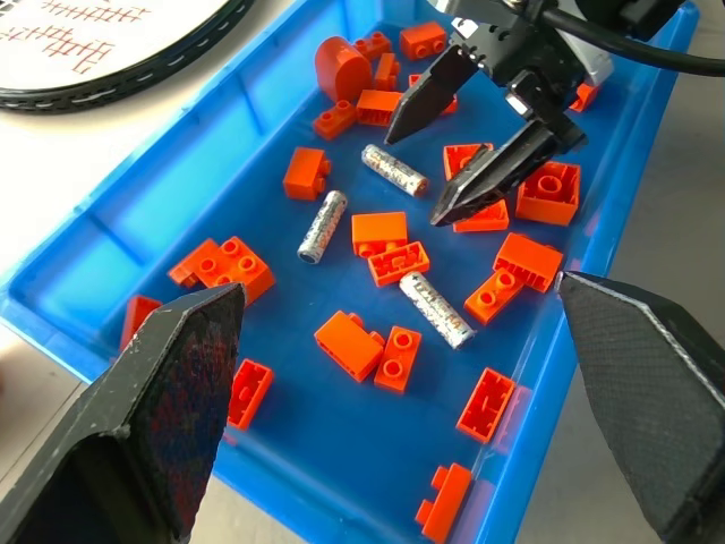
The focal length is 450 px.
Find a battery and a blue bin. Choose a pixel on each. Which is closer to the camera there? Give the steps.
Battery: at (381, 161), depth ≈ 27.9 cm
Blue bin: at (338, 456), depth ≈ 20.4 cm
Depths: 20.4 < 27.9
Answer: blue bin
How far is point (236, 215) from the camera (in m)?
0.280
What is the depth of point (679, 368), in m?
0.062
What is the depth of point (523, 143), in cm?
21.0
